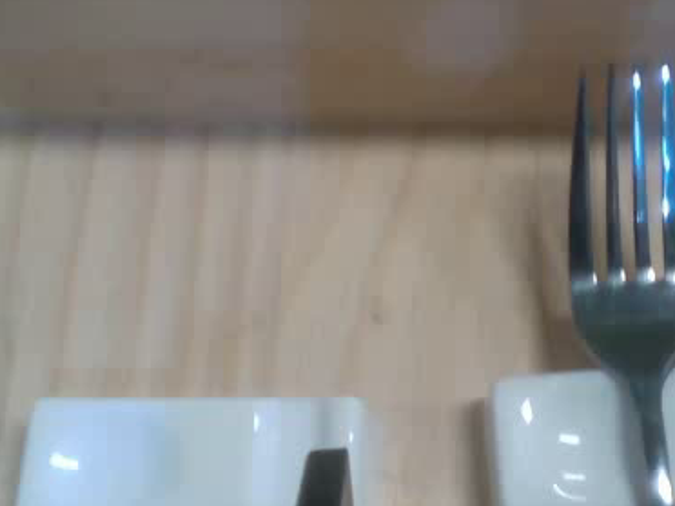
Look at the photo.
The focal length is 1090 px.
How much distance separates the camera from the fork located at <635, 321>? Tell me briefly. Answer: Estimated at 23.0 cm.
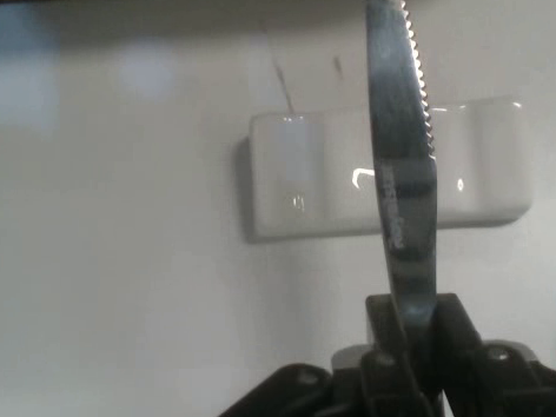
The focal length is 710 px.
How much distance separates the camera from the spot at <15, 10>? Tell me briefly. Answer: Estimated at 30.9 cm.
